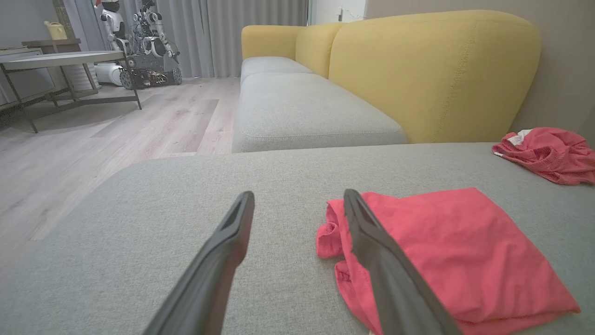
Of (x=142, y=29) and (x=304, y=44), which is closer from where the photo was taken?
(x=304, y=44)

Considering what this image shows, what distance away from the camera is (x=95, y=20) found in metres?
2.73

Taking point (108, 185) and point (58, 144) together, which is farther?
point (58, 144)

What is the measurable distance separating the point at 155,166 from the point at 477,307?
19.89 inches

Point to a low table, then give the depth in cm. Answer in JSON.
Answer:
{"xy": [64, 61], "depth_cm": 139.2}

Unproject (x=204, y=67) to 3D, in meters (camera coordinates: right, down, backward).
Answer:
(-1.375, -1.634, -3.346)

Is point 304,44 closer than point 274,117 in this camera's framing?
No

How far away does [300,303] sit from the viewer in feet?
0.68

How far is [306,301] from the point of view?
0.21 meters

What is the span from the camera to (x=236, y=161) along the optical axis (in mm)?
442

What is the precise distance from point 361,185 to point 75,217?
42.4 cm

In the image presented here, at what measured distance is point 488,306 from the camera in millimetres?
187

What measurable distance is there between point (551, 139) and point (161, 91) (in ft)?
10.17

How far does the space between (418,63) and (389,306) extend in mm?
863

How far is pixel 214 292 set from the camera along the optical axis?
6.3 cm

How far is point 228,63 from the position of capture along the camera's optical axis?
11.132ft

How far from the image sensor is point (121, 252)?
252mm

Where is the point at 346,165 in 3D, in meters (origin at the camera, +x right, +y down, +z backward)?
(0.090, -0.020, -0.417)
